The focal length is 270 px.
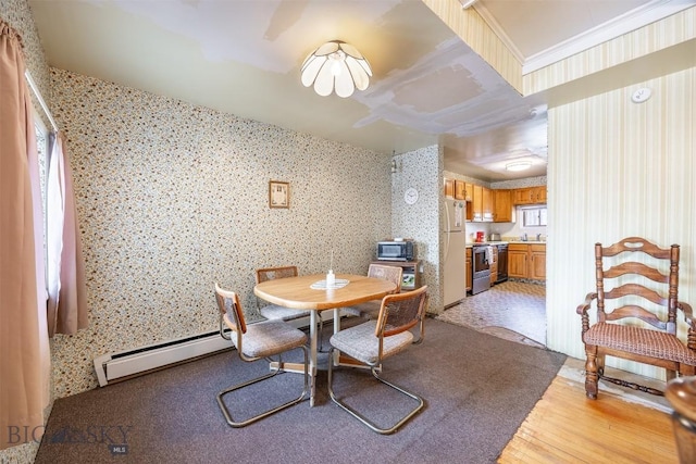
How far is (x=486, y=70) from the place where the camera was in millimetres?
2039

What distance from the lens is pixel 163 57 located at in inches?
75.0

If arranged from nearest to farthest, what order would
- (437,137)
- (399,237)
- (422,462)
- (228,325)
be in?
(422,462)
(228,325)
(437,137)
(399,237)

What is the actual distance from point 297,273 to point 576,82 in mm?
3090

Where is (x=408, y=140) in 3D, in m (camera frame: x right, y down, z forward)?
(0.83, -1.26, 3.73)

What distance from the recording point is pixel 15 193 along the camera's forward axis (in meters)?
0.91

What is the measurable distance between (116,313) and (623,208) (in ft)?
14.2

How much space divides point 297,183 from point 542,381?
306 centimetres

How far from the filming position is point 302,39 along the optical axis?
175 centimetres

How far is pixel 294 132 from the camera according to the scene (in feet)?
10.9

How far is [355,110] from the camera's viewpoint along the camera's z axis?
109 inches

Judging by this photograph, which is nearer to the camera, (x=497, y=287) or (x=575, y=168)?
(x=575, y=168)

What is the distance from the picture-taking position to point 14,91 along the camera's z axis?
0.94 m

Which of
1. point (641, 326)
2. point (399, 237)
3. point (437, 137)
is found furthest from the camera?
point (399, 237)

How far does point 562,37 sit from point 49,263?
4007 mm

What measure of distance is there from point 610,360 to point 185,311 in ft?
12.7

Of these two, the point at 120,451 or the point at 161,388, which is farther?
the point at 161,388

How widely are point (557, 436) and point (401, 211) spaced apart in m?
3.19

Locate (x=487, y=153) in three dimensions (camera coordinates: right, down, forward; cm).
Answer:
(227, -127, 439)

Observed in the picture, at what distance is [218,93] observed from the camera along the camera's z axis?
2416 mm

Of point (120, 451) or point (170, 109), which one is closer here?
point (120, 451)

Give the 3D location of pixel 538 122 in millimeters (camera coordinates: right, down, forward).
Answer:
(2157, -1241, 3061)

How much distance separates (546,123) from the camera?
3.08 m
